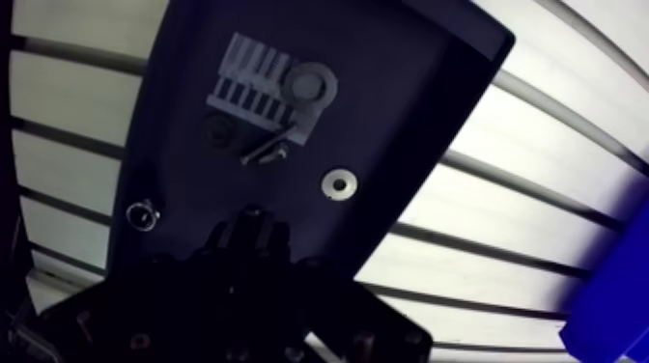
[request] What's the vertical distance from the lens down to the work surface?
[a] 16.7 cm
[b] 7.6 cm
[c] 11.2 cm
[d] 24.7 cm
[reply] a
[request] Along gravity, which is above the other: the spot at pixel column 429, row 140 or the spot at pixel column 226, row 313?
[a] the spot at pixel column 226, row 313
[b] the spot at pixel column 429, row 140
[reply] a
